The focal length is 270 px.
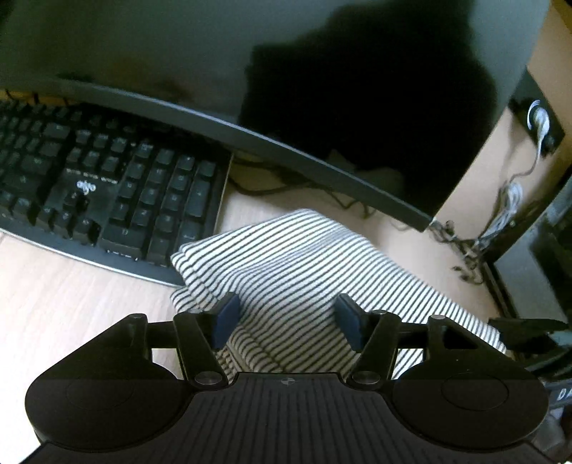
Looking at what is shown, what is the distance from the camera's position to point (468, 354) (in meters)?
0.061

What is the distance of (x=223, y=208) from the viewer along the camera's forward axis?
0.855ft

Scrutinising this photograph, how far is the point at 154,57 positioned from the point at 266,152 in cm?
11.1

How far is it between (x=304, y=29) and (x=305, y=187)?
9.26 inches

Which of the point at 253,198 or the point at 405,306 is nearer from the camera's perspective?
the point at 405,306

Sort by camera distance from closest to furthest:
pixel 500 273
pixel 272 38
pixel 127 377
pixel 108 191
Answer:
pixel 127 377, pixel 272 38, pixel 108 191, pixel 500 273

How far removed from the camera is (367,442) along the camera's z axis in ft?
0.133

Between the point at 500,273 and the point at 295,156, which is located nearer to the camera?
the point at 295,156

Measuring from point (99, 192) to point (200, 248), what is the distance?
9.6cm

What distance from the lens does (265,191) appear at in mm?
309

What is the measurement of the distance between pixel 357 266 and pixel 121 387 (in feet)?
0.475

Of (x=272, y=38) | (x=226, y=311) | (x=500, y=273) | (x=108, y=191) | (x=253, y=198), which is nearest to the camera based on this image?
(x=226, y=311)

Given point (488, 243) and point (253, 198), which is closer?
point (253, 198)

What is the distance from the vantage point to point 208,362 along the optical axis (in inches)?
2.68

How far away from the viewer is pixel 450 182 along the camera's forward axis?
197 millimetres

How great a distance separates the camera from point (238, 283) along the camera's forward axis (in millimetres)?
143

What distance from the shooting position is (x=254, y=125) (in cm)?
17.3

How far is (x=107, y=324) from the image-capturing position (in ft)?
0.451

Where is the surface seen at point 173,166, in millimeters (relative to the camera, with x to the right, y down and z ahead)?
(-91, -57, 192)

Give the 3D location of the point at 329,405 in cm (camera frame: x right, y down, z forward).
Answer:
(0.9, 3.9, 5.2)

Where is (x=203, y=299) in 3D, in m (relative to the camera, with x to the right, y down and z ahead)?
(-0.049, 0.036, 0.145)

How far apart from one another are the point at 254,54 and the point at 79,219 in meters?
0.164

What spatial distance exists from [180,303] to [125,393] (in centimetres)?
11.5
